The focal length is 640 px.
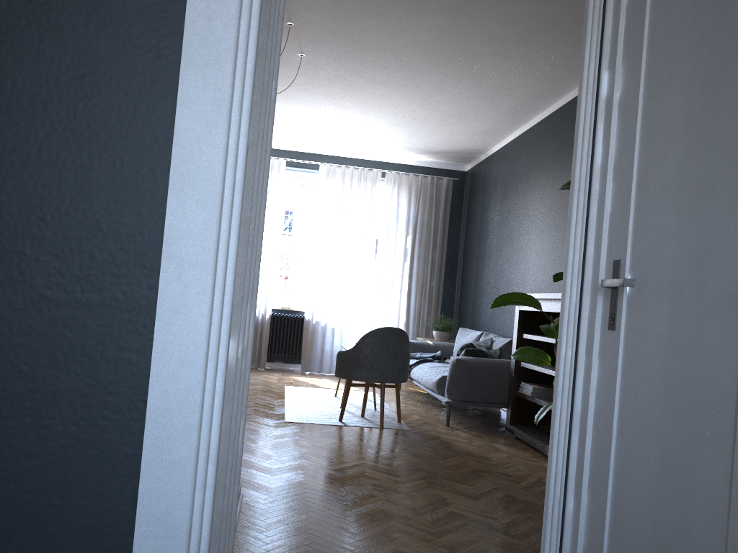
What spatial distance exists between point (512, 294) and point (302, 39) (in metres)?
2.89

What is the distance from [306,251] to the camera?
8.85 metres

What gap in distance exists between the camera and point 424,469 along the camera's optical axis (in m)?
3.91

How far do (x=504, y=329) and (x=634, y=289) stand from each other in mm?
5086

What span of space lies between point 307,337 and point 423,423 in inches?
130

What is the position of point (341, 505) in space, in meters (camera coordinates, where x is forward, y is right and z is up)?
(3.08, -0.13, -1.05)

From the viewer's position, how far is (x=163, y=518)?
93 cm

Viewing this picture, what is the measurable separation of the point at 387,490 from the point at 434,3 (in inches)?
122

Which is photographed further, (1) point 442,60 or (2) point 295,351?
(2) point 295,351

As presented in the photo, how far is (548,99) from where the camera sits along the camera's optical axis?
587cm

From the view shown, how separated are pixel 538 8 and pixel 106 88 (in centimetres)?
386

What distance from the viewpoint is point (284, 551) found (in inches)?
96.5

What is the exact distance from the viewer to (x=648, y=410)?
1679mm

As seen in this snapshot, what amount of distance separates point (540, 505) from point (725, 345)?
7.22 ft

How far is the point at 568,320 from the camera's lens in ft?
6.68

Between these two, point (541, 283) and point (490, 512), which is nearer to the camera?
point (490, 512)

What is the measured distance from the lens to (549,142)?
19.9ft

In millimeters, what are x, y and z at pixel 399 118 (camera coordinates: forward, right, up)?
(6890, 330, 1816)

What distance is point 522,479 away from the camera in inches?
153

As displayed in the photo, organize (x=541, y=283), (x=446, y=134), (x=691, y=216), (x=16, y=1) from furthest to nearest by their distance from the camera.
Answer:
1. (x=446, y=134)
2. (x=541, y=283)
3. (x=691, y=216)
4. (x=16, y=1)

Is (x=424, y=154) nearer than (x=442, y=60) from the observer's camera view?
No

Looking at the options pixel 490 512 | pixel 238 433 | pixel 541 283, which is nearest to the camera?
pixel 238 433

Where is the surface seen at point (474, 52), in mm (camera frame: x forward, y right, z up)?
(4980, 823, 1824)
